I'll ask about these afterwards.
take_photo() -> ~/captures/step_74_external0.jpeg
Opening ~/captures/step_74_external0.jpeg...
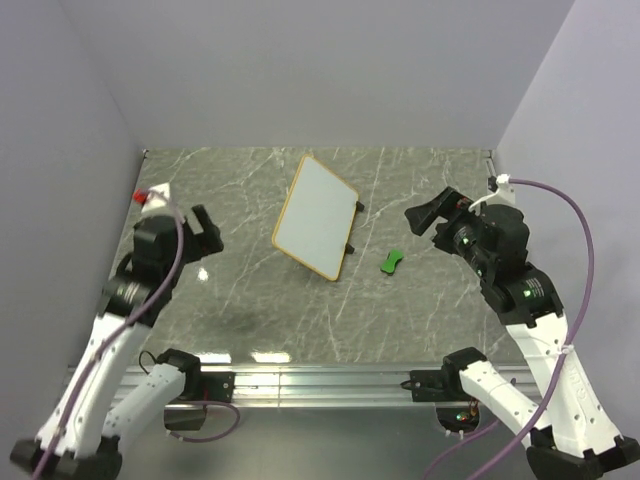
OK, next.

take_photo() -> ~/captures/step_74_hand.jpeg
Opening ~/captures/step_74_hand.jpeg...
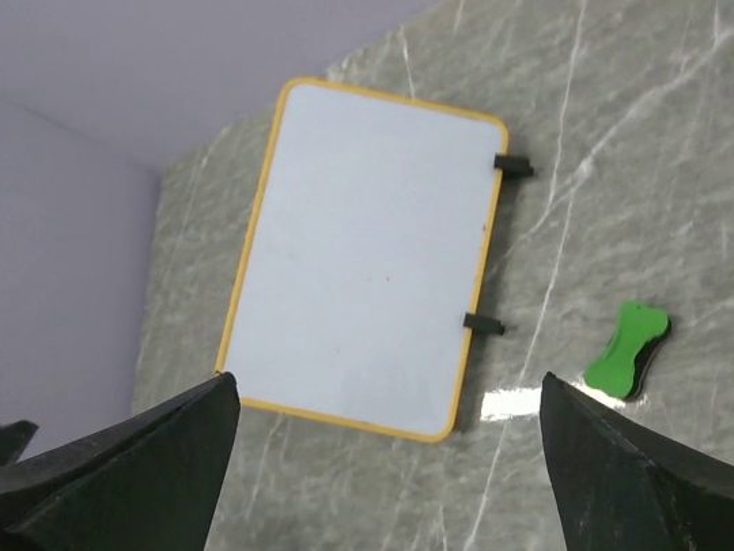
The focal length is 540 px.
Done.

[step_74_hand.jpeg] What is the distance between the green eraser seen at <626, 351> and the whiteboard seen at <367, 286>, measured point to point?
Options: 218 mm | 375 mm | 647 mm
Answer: 218 mm
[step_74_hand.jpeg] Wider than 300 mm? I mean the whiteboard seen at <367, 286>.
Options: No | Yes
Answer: No
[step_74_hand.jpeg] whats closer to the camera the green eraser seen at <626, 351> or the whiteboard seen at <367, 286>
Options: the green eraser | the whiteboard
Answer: the green eraser
